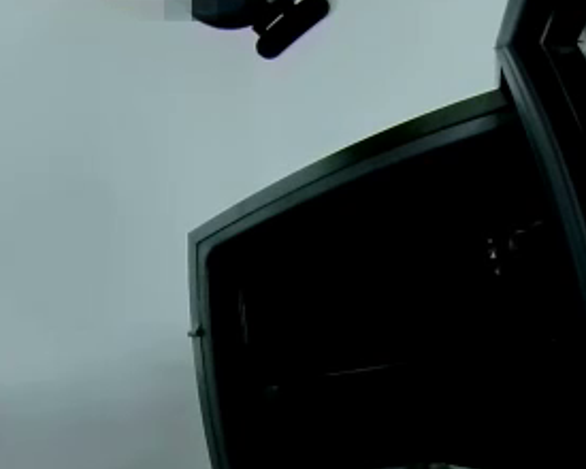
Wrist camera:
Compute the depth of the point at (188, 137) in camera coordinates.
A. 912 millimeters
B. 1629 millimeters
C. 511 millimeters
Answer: A.
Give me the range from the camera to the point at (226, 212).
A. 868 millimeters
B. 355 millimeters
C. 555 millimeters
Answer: B.
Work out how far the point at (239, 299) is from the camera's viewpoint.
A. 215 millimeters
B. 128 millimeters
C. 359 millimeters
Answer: C.
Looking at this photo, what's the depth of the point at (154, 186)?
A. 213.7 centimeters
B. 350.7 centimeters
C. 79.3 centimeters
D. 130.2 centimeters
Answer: C.
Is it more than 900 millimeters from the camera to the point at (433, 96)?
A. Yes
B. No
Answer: B.
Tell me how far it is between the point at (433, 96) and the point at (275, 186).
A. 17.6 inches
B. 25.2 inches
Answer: A.
